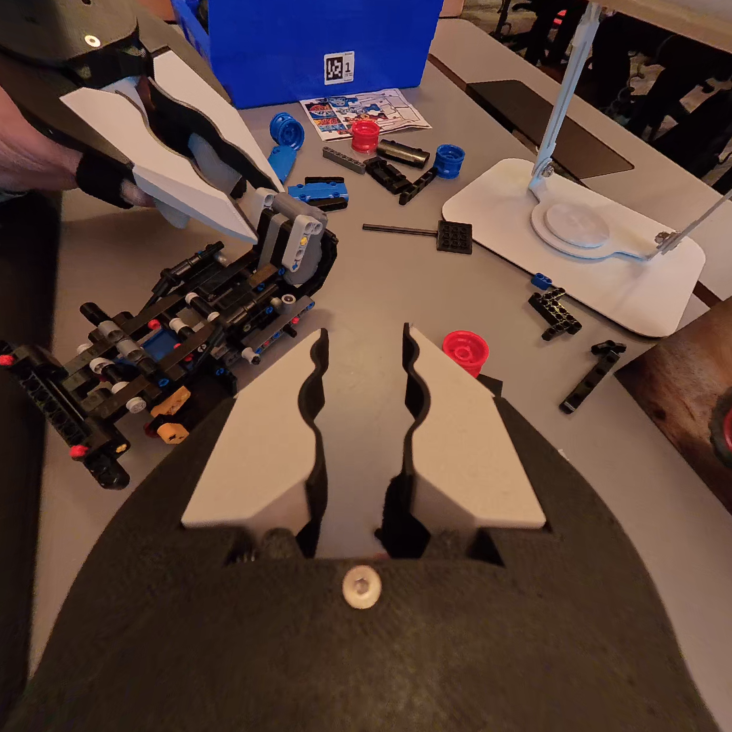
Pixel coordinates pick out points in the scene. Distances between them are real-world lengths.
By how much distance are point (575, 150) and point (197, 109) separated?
1.457 feet

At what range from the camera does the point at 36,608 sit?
150mm

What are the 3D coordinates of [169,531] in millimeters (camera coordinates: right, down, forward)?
(-37, 31, 60)

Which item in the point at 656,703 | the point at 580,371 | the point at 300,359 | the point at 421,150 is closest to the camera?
the point at 656,703

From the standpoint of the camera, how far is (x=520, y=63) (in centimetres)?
54.7

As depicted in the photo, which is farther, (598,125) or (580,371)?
(598,125)

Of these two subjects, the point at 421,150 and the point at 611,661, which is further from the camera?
the point at 421,150

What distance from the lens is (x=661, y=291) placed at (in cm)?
28.7

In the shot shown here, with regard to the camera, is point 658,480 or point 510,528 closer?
point 510,528

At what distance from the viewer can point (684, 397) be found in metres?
0.202

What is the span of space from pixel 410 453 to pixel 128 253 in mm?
298

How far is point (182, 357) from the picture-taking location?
0.165 meters

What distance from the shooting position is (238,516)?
2.48 inches

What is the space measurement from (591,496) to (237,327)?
0.547ft

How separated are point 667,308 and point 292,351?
32.7 cm

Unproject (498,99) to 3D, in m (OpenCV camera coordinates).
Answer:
(0.190, -0.385, 0.467)

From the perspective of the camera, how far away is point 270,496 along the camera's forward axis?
66 mm

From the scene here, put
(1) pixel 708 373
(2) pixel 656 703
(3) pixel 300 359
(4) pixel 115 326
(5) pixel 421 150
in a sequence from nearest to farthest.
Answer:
(2) pixel 656 703, (3) pixel 300 359, (4) pixel 115 326, (1) pixel 708 373, (5) pixel 421 150

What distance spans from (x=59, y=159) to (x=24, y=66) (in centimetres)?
4.5

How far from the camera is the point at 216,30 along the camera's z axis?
0.321 meters

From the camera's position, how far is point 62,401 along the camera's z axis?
5.93 inches

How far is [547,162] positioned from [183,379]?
0.387m

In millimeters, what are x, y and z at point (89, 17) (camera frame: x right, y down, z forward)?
(-139, -174, 160)
